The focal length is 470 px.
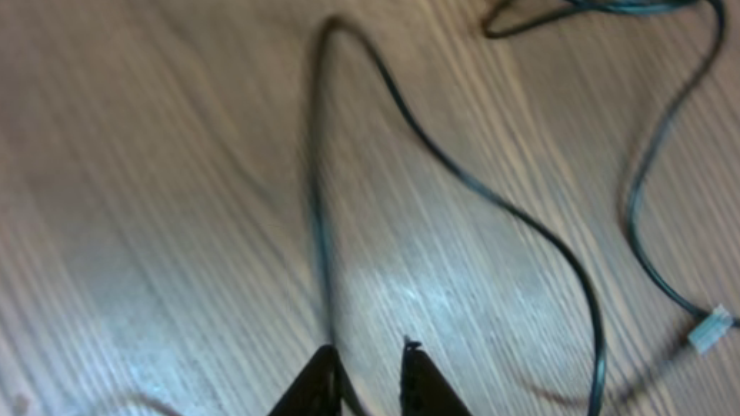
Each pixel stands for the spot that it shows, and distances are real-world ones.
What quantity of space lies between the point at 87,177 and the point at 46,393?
12.7 centimetres

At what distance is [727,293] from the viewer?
0.285 metres

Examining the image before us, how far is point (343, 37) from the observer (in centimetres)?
26.9

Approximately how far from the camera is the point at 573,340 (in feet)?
0.922

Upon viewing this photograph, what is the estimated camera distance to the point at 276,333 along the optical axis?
27.3 cm

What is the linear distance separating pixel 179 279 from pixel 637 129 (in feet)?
0.945

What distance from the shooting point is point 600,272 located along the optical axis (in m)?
0.281

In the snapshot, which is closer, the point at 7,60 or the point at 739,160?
the point at 7,60

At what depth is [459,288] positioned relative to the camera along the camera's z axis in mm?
277

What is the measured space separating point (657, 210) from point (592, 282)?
60mm

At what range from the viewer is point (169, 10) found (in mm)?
264

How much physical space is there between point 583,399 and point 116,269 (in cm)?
29.0

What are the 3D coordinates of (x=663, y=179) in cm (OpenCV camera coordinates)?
(18.1, -1.8, 28.1)

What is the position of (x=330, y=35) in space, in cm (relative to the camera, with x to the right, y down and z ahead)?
(-2.3, -10.0, 26.8)

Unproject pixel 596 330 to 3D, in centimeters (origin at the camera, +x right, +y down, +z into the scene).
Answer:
(13.9, 7.5, 28.1)

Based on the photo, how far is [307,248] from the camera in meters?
0.272

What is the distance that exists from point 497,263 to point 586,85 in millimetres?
120

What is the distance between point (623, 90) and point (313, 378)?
27.7 centimetres

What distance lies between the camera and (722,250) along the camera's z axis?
28.4cm
